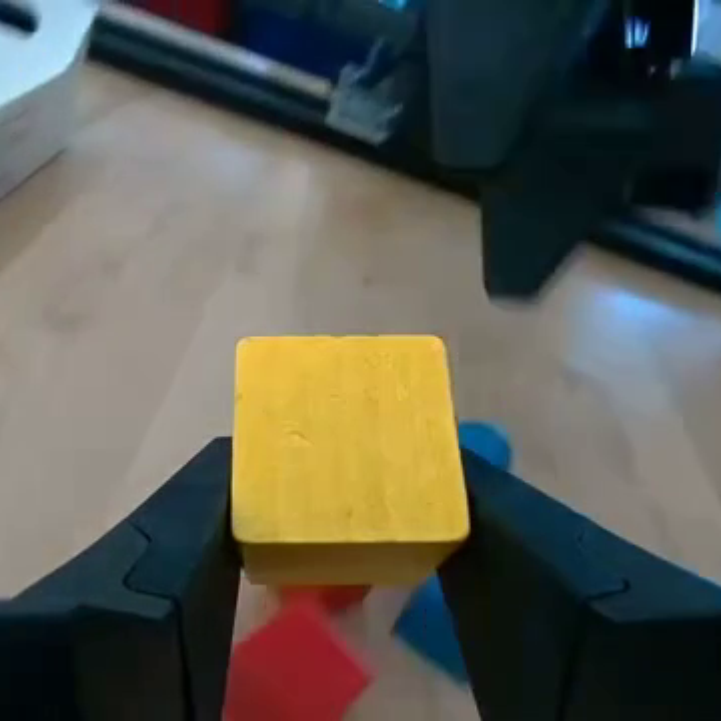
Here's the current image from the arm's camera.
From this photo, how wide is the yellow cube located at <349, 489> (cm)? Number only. 2.9
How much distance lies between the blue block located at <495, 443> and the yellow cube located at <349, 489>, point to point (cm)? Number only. 20.6
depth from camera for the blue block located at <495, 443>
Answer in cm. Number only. 26.8
